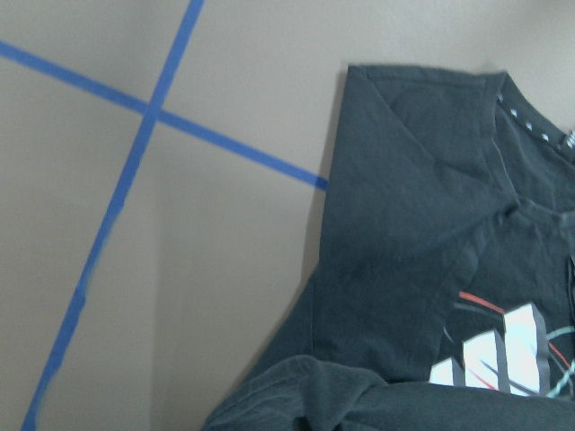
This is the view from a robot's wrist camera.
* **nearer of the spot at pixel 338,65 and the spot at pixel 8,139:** spot at pixel 8,139
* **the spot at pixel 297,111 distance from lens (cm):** 34.5
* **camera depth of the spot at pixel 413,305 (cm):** 37.0
